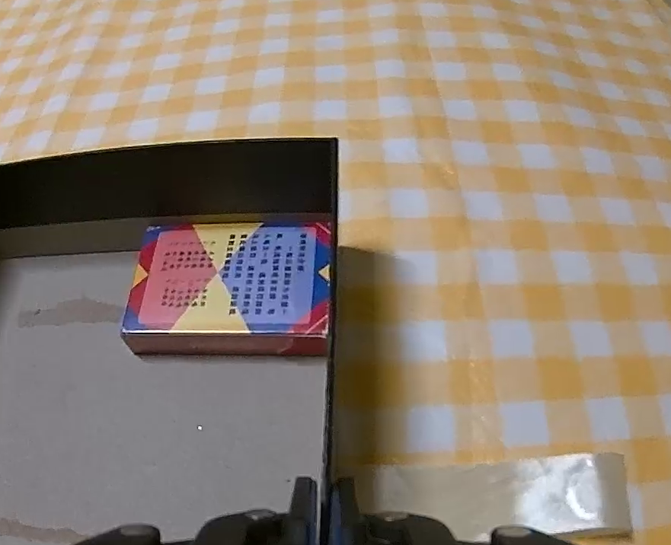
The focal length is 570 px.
the depth at the surface at (x=341, y=456) in inches? Answer: Roughly 8.4 inches from the viewpoint.
From the camera's point of view, is the black open box at (x=134, y=180) more than 3.9 inches away? (Y/N) Answer: Y
Which has more distance from the camera: the surface at (x=632, y=478) or the yellow checked cloth at (x=469, y=126)? Answer: The yellow checked cloth at (x=469, y=126) sits farther back.
How far back from the surface at (x=530, y=517) is the surface at (x=287, y=245) along the optical axis in inches? Answer: Close to 2.3 inches.
Checking: how far is the surface at (x=611, y=343) from my camera right now in inches? Answer: It's 9.3 inches away.
Q: distance between the yellow checked cloth at (x=469, y=126) and the black open box at (x=134, y=180) in inches? Answer: Best guess: 7.5 inches.
What distance separates the surface at (x=343, y=211) from the camera in inches? Answer: 11.2 inches, roughly.
The surface at (x=241, y=272) is how far from the camera in inches? Answer: About 9.5 inches from the camera.
